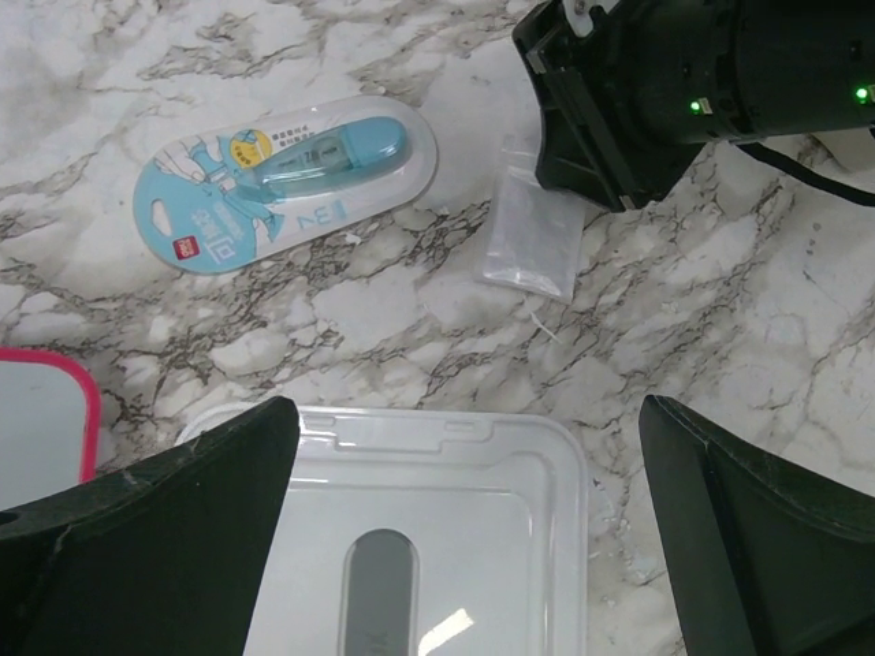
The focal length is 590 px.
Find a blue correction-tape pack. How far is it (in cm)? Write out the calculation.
Position in the image: (259, 185)
Endpoints: (137, 222), (435, 146)
Apparent size = sqrt((435 - 137)^2 + (222 - 146)^2) = 308 px
Actual size ≈ 16.9 cm
Distance = focal length * actual size / apparent size = 590 * 16.9 / 308 = 32.4 cm
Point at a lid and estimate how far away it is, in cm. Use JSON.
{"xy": [428, 561], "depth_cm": 30.1}
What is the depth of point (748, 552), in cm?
8.9
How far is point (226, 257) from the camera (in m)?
0.321
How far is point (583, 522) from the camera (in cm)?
32.0
